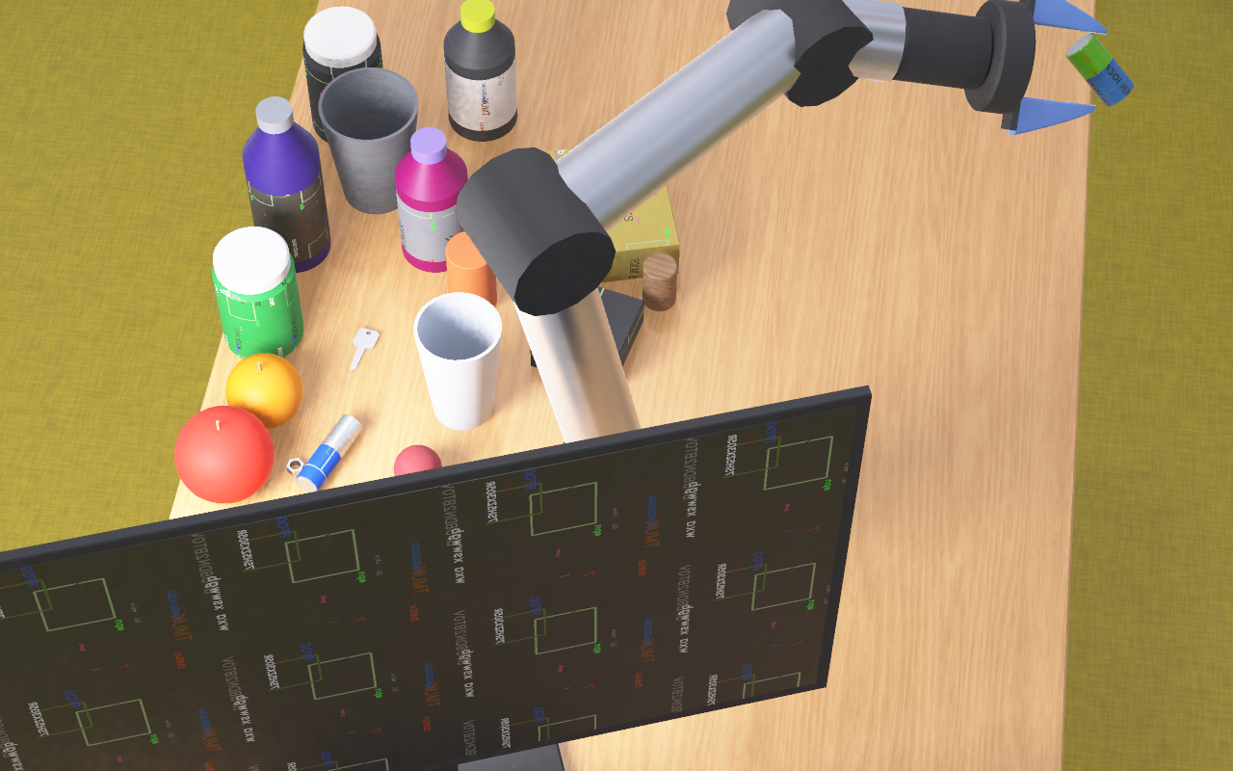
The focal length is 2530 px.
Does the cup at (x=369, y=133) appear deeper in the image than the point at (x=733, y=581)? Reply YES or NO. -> YES
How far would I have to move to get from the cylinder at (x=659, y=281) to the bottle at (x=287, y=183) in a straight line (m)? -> 0.32
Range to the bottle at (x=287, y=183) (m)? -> 2.12
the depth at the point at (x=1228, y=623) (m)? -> 2.90
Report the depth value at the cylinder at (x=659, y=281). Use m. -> 2.16
